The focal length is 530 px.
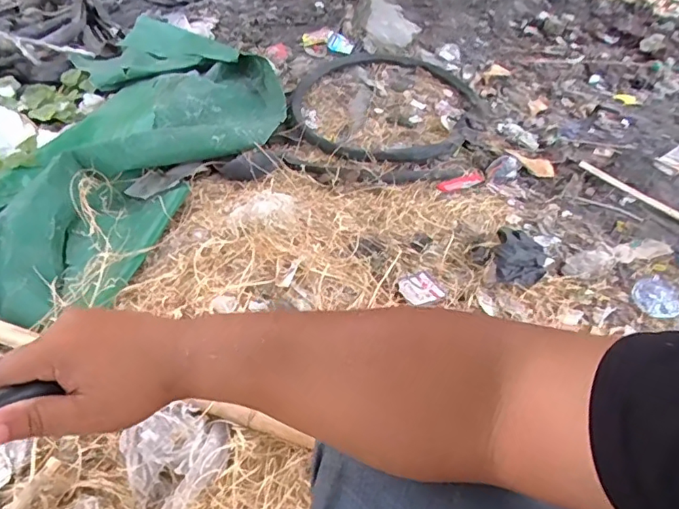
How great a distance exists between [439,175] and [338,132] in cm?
29.7

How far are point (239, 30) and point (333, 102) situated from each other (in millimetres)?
535

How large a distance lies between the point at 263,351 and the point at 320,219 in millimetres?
727

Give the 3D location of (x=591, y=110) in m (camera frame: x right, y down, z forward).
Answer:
(0.749, -0.429, 1.591)

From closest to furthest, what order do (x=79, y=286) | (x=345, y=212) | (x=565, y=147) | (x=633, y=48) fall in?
(x=79, y=286) < (x=345, y=212) < (x=565, y=147) < (x=633, y=48)

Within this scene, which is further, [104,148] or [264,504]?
[104,148]

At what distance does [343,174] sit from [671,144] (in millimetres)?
936

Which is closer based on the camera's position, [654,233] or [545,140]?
[654,233]

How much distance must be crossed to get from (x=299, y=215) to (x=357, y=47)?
0.868 meters

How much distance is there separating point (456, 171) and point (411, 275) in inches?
15.61

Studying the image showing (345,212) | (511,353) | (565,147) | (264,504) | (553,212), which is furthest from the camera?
(565,147)

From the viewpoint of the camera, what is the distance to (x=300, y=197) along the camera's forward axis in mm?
1111

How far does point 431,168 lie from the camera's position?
1282mm

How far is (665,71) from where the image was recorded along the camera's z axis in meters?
1.843

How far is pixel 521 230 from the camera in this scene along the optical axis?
3.779 feet

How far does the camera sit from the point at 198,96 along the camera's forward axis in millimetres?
1400

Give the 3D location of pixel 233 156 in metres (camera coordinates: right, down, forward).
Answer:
(-0.248, -0.230, 1.238)

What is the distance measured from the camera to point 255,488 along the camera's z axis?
0.716 m

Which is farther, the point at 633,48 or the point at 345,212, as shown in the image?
the point at 633,48

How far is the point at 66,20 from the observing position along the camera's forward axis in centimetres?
179.4

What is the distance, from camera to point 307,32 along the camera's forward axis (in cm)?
180.0

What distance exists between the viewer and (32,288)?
2.971ft

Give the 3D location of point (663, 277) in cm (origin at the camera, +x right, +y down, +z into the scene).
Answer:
(65.4, 4.6, 108.6)
